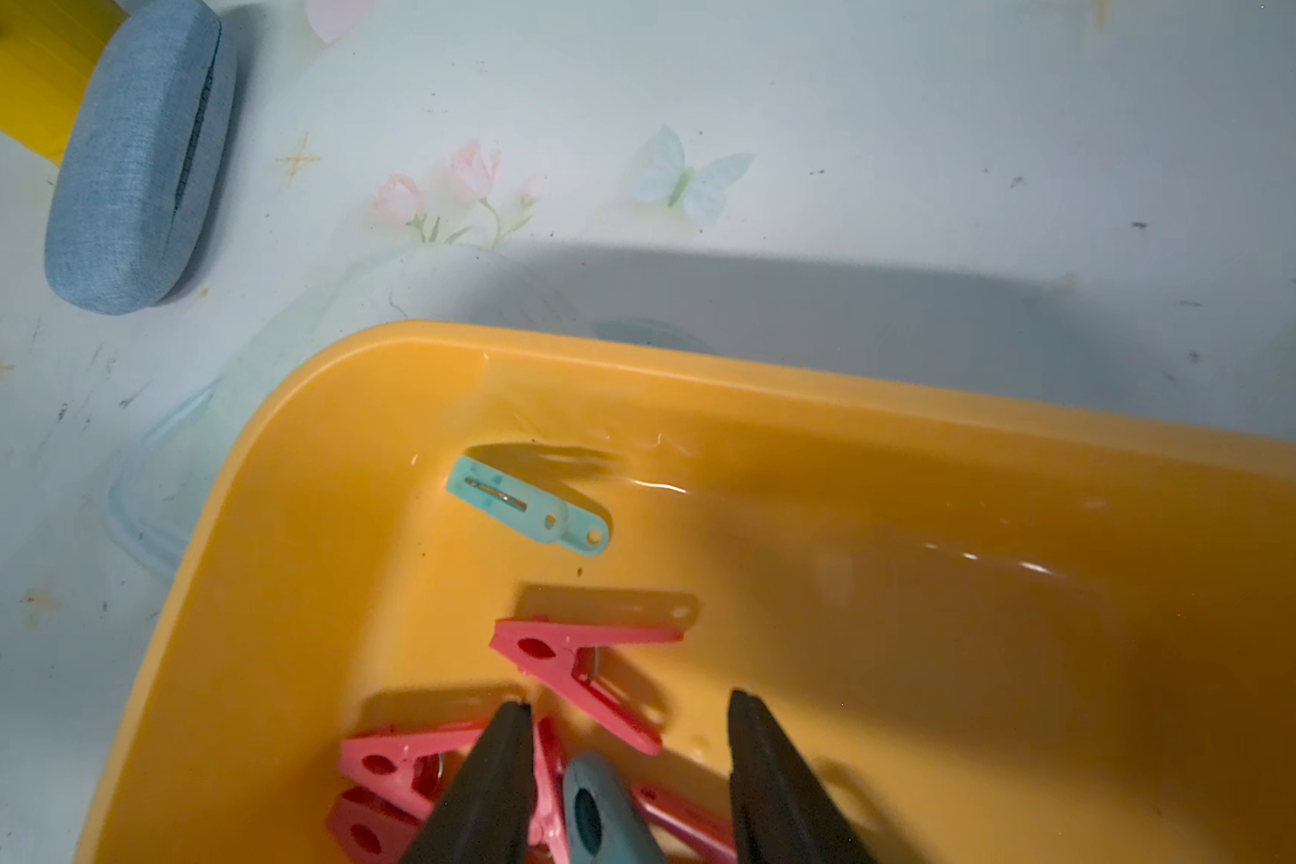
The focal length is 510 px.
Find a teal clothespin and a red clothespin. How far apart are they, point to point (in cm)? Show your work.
Teal clothespin: at (527, 509), depth ≈ 15.9 cm
Red clothespin: at (546, 646), depth ≈ 15.2 cm
Offset across the image ≈ 3.8 cm
Depth offset = 15.9 − 15.2 = 0.7 cm
Straight-line distance = √(offset across the image² + depth offset²) = √(3.8² + 0.7²) = 3.9 cm
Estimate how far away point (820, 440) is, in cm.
10.8
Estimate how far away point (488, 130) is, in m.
0.230
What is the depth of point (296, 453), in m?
0.133
